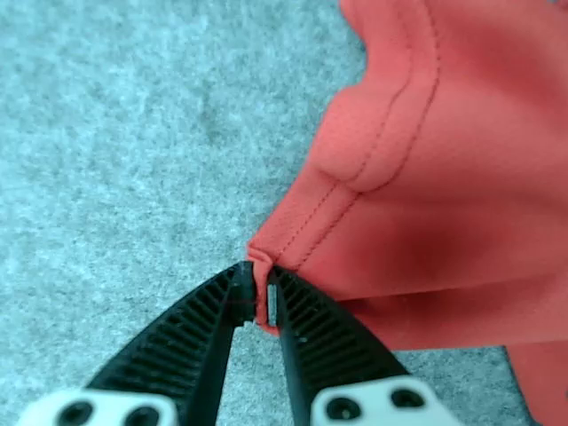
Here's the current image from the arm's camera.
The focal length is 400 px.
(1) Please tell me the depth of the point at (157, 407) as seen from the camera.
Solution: roughly 7.3 cm
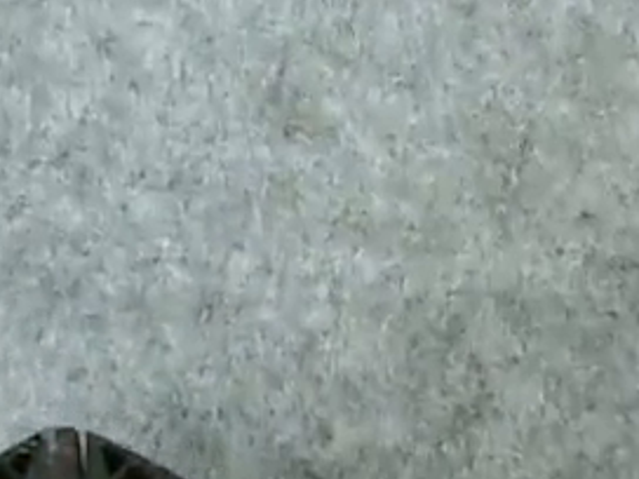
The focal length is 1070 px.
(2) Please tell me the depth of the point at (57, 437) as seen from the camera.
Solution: roughly 12.3 cm
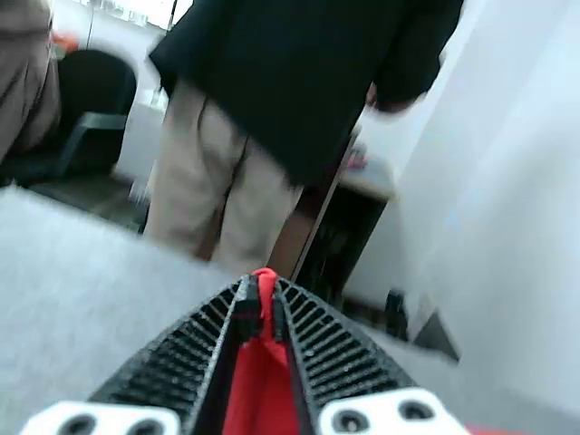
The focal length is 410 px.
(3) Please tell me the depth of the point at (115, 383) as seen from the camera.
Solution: roughly 8.2 cm
